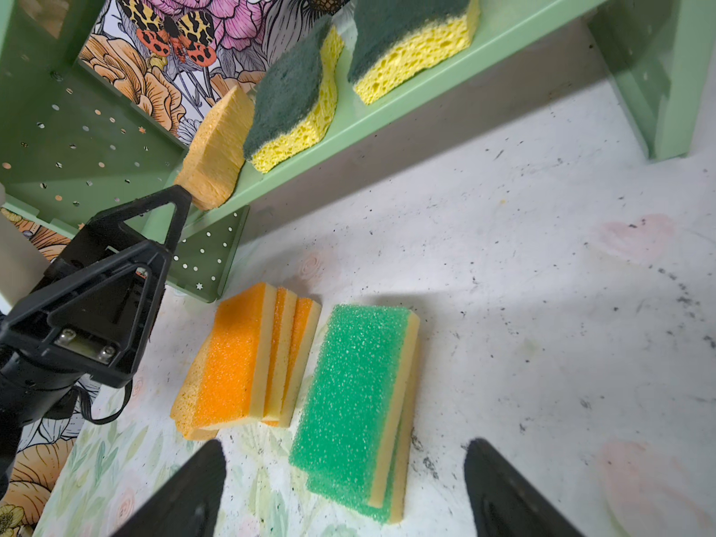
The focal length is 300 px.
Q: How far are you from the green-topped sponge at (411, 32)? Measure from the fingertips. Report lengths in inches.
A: 6.9 inches
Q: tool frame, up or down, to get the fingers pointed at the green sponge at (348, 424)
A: down
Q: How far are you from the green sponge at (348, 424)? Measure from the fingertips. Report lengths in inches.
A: 4.2 inches
